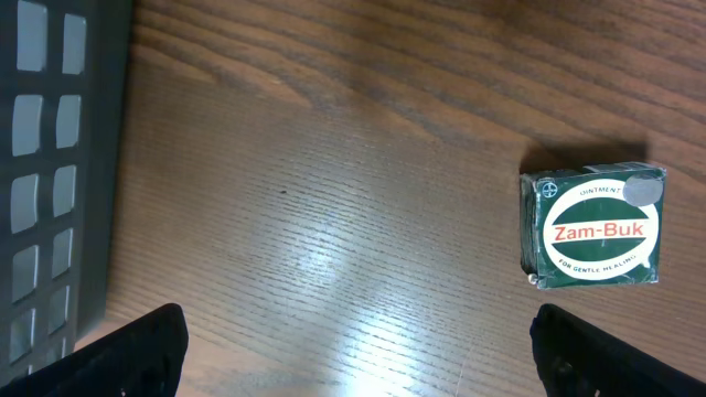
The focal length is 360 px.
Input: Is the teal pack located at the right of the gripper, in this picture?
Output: Yep.
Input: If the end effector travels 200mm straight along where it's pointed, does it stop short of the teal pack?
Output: Nope.
